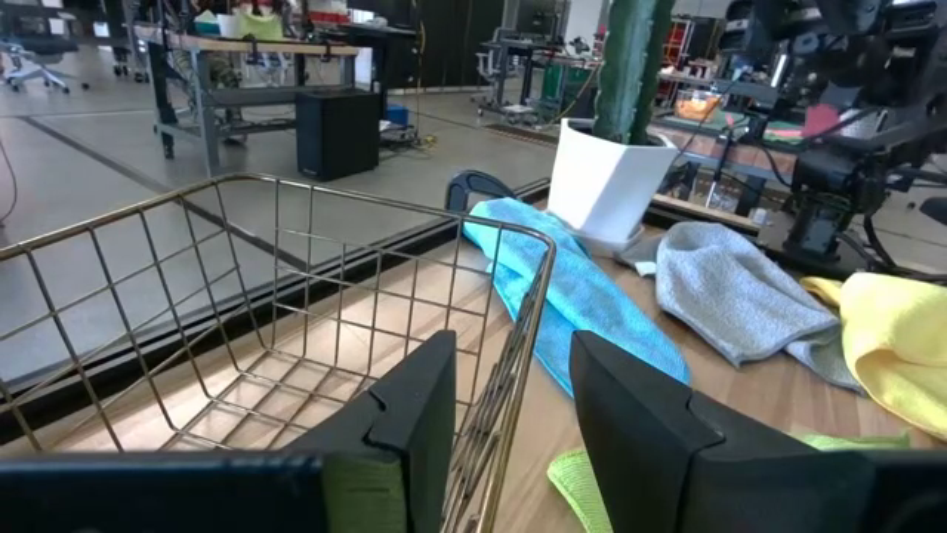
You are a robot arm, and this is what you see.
Query: What forward advance puts the fingertips level with the lime green towel at [570, 473]? Roughly is fine.
Result: 5 inches
Query: How far off is the cloth at [742, 302] from whoever took this picture?
Options: 2 inches | 18 inches | 4 inches | 9 inches
Result: 18 inches
Query: how far ahead along the gripper direction is the yellow towel at [903, 372]
Options: 4 inches | 9 inches
Result: 9 inches
